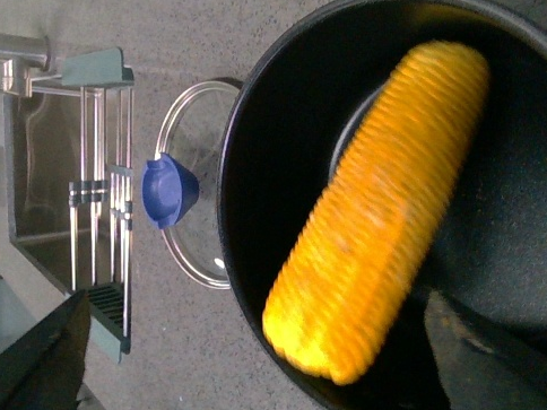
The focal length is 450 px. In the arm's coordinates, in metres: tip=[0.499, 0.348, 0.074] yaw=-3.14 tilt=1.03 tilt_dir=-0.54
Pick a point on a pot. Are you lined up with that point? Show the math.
Pot: pixel (501, 253)
Spot straight below the gripper: (530, 242)
Gap right in the image: about -0.011 m
Gap up in the image: about -0.007 m
Image right, in the arm's axes = (cos(yaw), sin(yaw)) = (cos(-3.14), sin(-3.14)) = (-1.000, -0.002)
Image up, in the arm's axes = (-sin(yaw), cos(yaw)) = (0.002, -1.000)
Move = gap right * image right + gap up * image up = -0.011 * (-1.000, -0.002) + (-0.007) * (0.002, -1.000) = (0.011, 0.007) m
New position = tip + move = (0.499, 0.348) + (0.011, 0.007) = (0.510, 0.355) m
Length of the move = sqrt(0.011^2 + 0.007^2) = 0.013 m
Lined up (within 0.02 m)? 0.013 < 0.02, so yes
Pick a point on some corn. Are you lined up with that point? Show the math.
Corn: pixel (340, 289)
Spot straight below the gripper: (530, 242)
Gap right in the image: about -0.039 m
Gap up in the image: about -0.019 m
Image right, in the arm's axes = (cos(yaw), sin(yaw)) = (cos(-3.14), sin(-3.14)) = (-1.000, -0.002)
Image up, in the arm's axes = (-sin(yaw), cos(yaw)) = (0.002, -1.000)
Move = gap right * image right + gap up * image up = -0.039 * (-1.000, -0.002) + (-0.019) * (0.002, -1.000) = (0.039, 0.019) m
New position = tip + move = (0.499, 0.348) + (0.039, 0.019) = (0.538, 0.367) m
Length of the move = sqrt(0.039^2 + 0.019^2) = 0.043 m
Lined up (within 0.02 m)? 0.043 >= 0.02, so no
